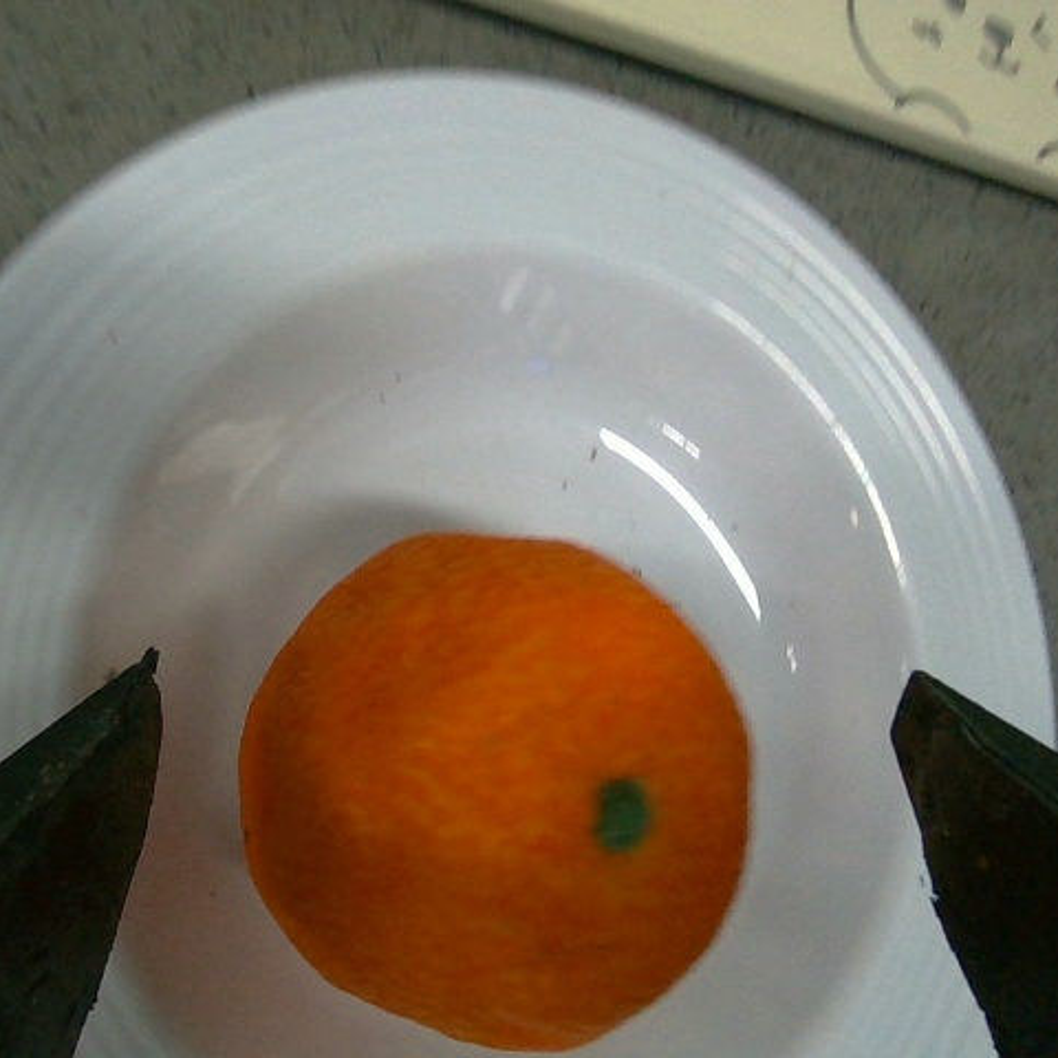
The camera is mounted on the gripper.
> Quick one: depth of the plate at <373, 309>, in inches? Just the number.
6.1
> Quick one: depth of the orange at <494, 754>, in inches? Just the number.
3.7
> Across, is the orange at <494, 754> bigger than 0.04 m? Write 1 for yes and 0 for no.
1
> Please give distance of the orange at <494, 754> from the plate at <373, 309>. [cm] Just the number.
8.8
